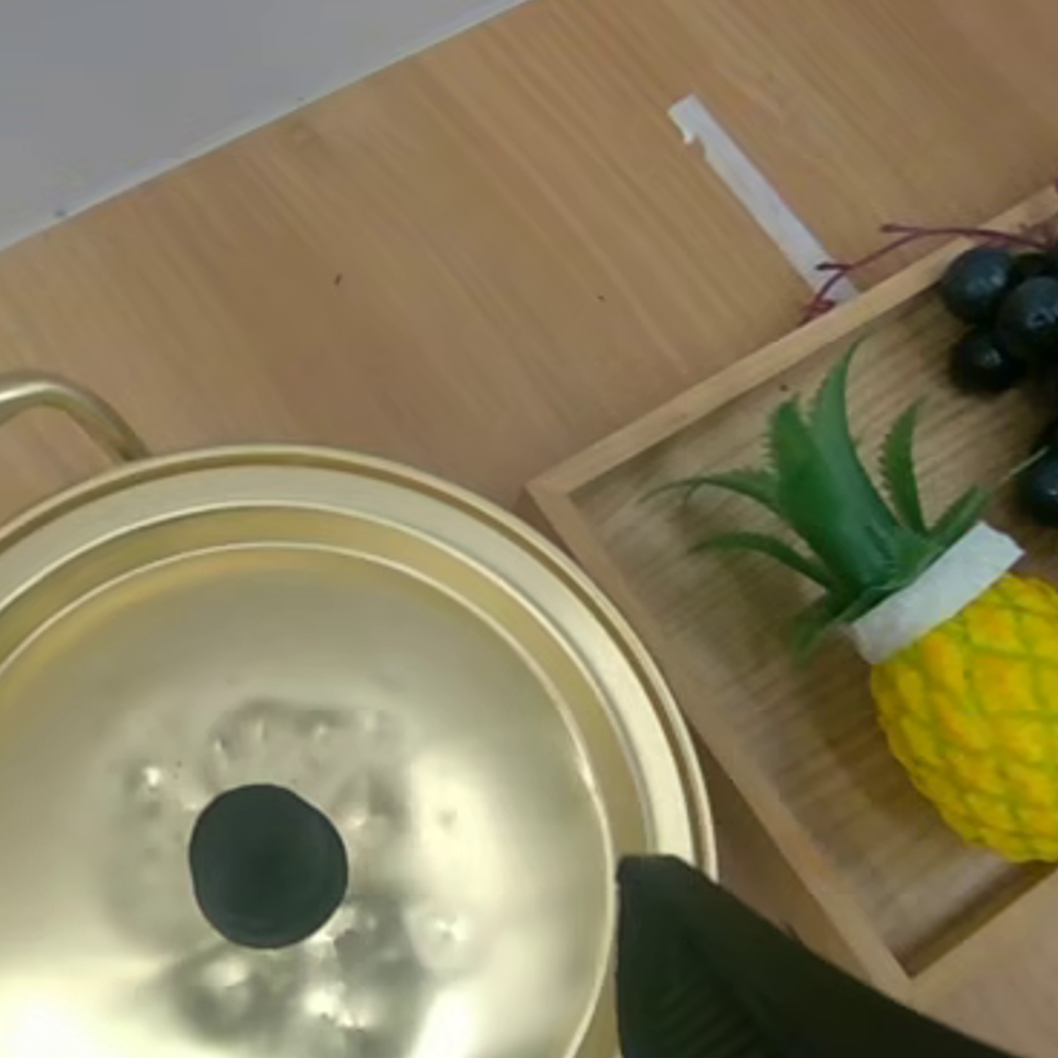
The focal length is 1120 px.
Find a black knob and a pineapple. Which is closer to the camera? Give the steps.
Black knob: at (265, 863), depth ≈ 18.4 cm
Pineapple: at (999, 705), depth ≈ 24.4 cm
Depths: 18.4 < 24.4
Answer: black knob
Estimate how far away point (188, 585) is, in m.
0.228
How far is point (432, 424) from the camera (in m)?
0.320
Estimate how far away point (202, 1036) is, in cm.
20.1
